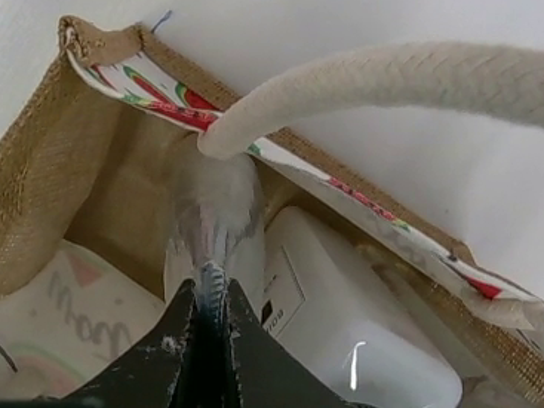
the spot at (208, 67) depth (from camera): 30.4 cm
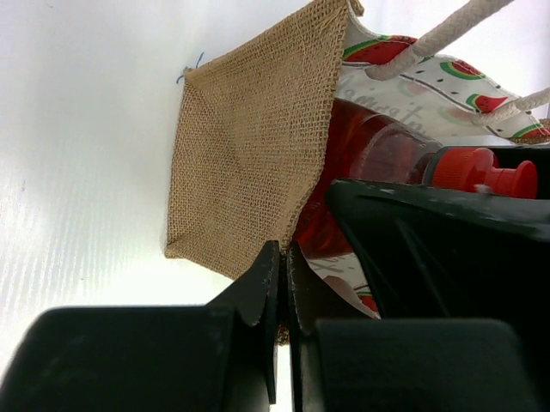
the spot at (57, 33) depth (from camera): 19.7 cm
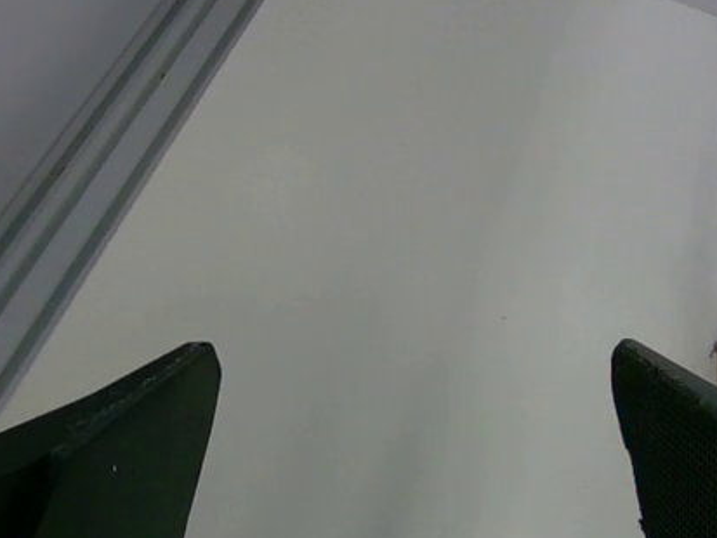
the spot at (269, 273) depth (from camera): 46.8 cm
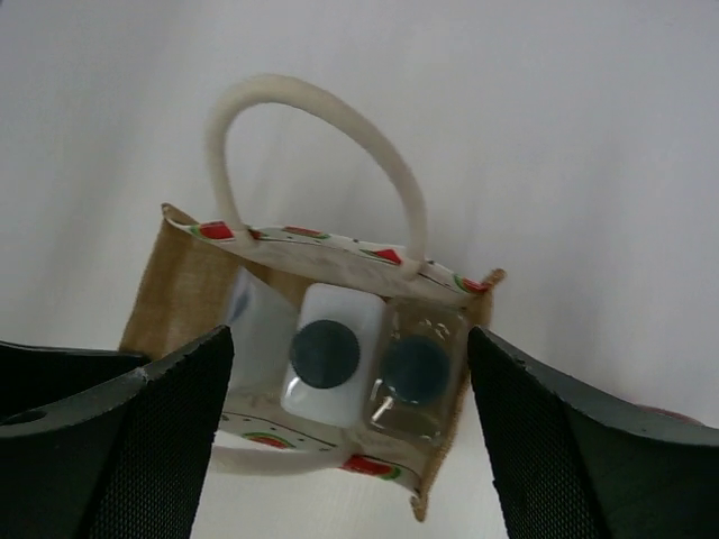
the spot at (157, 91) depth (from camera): 48.6 cm
